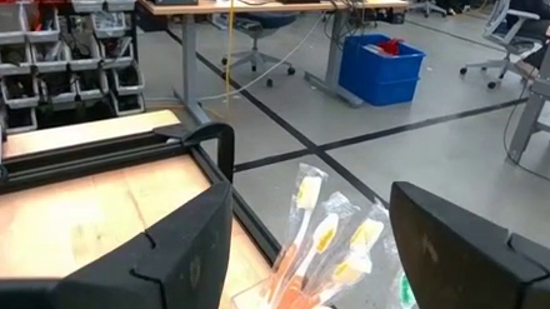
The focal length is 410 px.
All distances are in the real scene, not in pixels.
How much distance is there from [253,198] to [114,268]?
1.946 meters

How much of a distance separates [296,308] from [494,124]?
3063 millimetres

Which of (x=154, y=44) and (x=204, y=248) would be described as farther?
(x=154, y=44)

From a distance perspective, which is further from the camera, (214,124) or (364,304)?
(214,124)

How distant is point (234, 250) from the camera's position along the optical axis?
0.524 meters

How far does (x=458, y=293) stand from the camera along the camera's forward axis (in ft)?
0.250

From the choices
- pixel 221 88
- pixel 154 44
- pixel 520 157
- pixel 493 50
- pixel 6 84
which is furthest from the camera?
pixel 493 50

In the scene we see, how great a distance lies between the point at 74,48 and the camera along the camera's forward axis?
2039mm

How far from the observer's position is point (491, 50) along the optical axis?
456.5cm

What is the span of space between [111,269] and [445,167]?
8.341 feet

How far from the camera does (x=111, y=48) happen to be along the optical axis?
83.14 inches

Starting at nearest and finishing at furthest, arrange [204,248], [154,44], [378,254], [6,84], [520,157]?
[204,248]
[378,254]
[6,84]
[520,157]
[154,44]

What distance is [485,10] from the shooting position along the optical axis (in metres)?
5.900

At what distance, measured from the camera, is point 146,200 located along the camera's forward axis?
592 millimetres

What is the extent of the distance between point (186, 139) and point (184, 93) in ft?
7.056

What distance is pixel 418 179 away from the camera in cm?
224.8

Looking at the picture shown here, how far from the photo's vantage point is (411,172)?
2319 millimetres

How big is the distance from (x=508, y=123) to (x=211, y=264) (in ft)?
11.095

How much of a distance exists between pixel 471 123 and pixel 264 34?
173.1 centimetres

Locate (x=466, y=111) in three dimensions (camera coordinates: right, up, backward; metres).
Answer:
(1.474, 0.328, -3.084)

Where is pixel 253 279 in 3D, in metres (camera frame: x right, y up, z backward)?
(-0.026, -0.147, -0.486)

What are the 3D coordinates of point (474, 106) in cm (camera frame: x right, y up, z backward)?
(158.3, 37.9, -318.4)

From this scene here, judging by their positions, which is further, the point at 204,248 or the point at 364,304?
the point at 364,304
